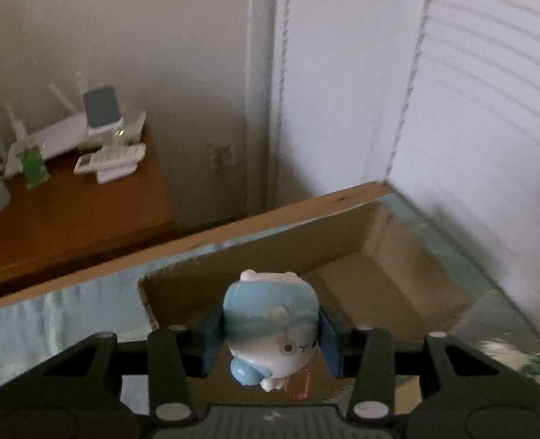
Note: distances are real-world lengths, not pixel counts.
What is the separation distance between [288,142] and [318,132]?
15.7 cm

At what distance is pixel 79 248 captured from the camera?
0.424 meters

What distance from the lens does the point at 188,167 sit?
3.015ft

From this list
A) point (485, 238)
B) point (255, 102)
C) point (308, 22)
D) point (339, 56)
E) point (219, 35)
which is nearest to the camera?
point (485, 238)

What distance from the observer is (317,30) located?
0.592 m

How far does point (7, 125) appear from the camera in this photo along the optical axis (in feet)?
1.912

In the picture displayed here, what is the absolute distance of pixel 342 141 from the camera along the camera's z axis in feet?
2.055

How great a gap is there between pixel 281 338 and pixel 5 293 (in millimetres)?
499

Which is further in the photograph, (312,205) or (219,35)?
(219,35)

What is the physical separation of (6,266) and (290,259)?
0.420 metres

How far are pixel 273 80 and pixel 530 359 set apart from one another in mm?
795

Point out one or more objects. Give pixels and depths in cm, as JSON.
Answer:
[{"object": "open cardboard box", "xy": [389, 282], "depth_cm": 31.7}, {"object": "wooden nightstand", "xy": [64, 210], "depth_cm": 47.9}]

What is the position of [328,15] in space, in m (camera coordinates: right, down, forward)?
(0.109, -0.384, 0.542)

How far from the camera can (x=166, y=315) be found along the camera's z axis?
26.0 cm

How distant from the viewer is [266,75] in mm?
821

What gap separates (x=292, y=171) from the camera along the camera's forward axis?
870mm

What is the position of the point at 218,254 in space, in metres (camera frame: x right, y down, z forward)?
(-0.039, 0.026, 0.254)

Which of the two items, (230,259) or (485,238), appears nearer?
(230,259)
